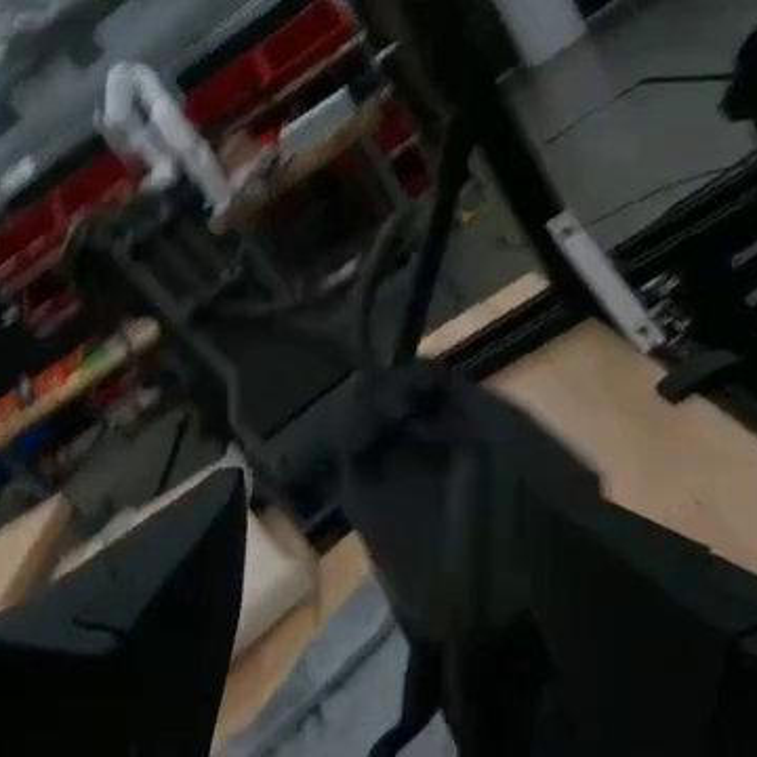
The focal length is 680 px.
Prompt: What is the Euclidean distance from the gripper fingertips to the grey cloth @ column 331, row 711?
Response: Looks like 39.1 centimeters.

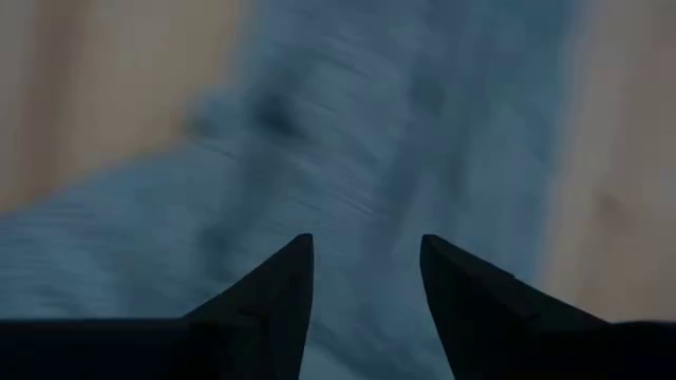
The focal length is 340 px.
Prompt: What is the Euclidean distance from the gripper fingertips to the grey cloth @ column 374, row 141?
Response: Looks like 6.7 centimeters.

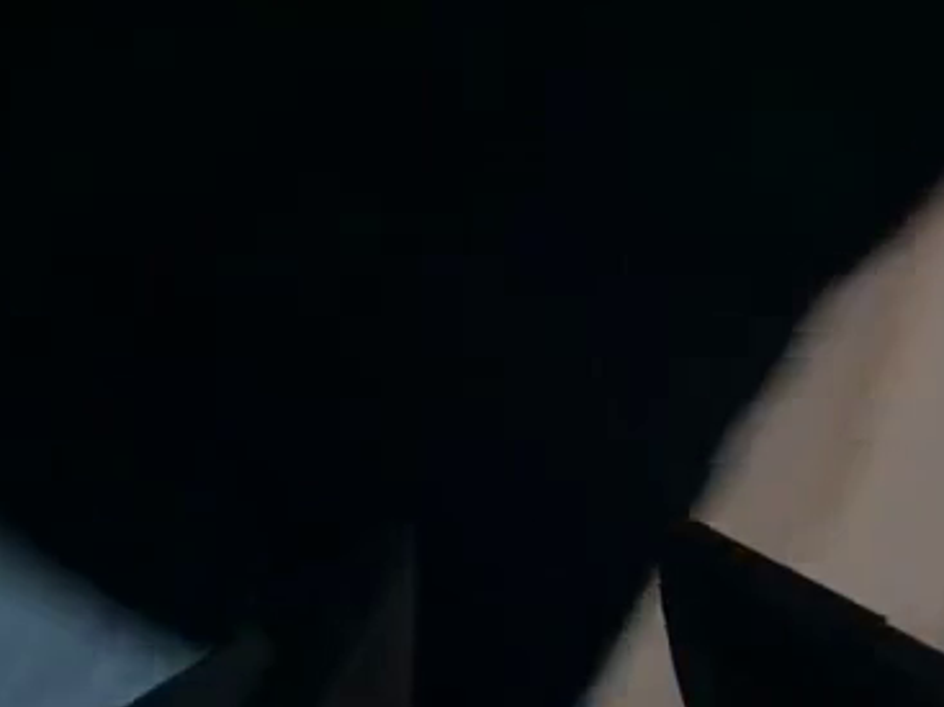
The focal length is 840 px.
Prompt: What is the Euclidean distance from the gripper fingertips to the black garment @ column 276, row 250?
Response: Looks like 14.4 centimeters.

